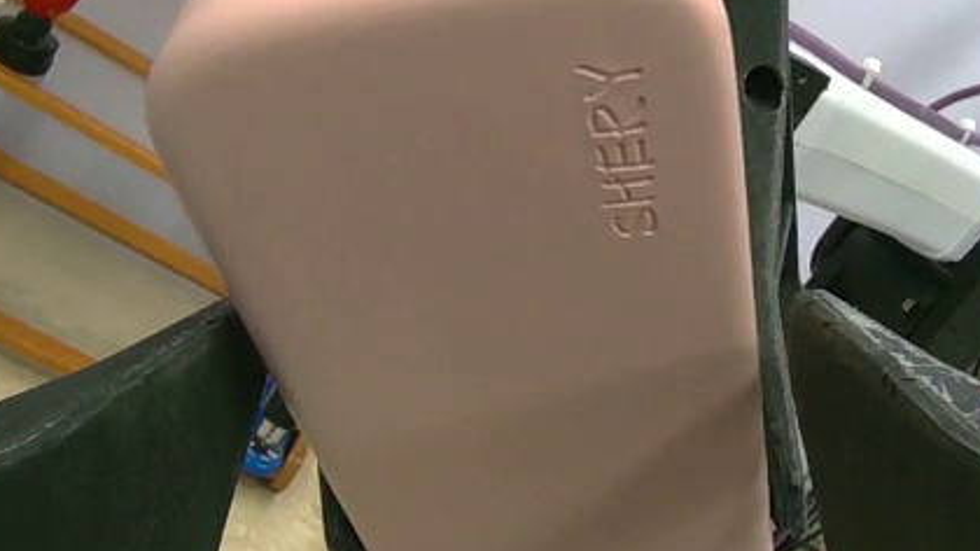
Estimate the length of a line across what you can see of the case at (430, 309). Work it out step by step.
Physical size ~ 6.6 cm
Endpoints: (253, 335), (749, 263)
Size in pixels = sqrt((749 - 253)**2 + (335 - 263)**2) = 501 px
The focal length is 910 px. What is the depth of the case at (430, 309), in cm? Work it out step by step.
Depth = focal length * physical size / size in pixels = 910 * 6.6 / 501 = 12.0 cm
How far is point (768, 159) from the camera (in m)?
0.176
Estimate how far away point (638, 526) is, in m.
0.149
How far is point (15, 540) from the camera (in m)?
0.078
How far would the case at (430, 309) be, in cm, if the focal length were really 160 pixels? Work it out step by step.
Depth = focal length * physical size / size in pixels = 160 * 6.6 / 501 = 2.1 cm
